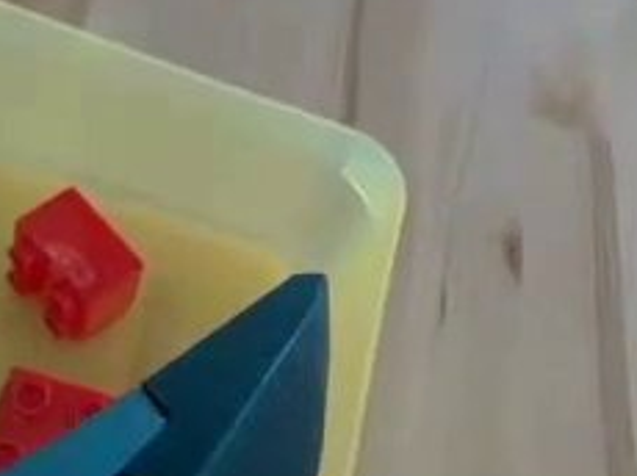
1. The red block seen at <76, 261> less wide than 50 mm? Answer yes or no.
yes
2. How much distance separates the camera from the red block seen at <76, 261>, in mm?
It's about 246 mm away.
